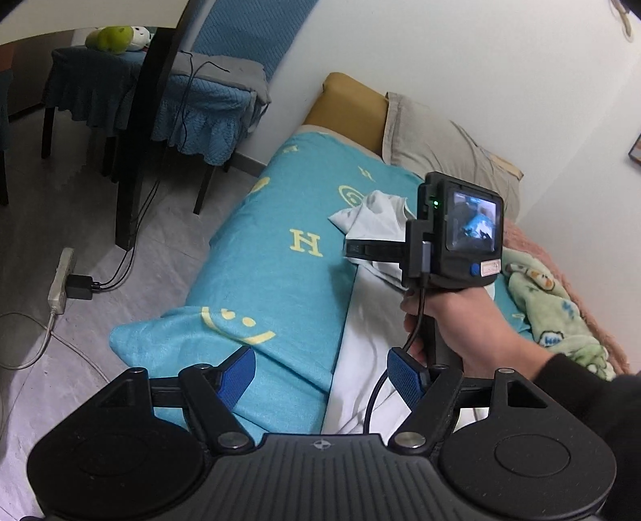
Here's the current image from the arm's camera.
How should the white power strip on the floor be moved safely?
Hold it by its plastic body rather than pulling on the cords, and keep it dry.
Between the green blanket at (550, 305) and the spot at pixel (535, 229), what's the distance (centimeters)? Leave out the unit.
75.0
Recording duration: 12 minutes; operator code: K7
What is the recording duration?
12 minutes
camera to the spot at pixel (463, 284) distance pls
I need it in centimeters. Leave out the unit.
21.2
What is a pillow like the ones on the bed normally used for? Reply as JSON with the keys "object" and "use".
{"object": "pillow", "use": "supporting the head while resting or sleeping"}
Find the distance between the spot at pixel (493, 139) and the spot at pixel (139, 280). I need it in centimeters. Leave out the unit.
137.7
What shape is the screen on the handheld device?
Roughly square
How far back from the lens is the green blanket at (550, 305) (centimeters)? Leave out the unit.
62.5
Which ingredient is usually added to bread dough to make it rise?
Yeast
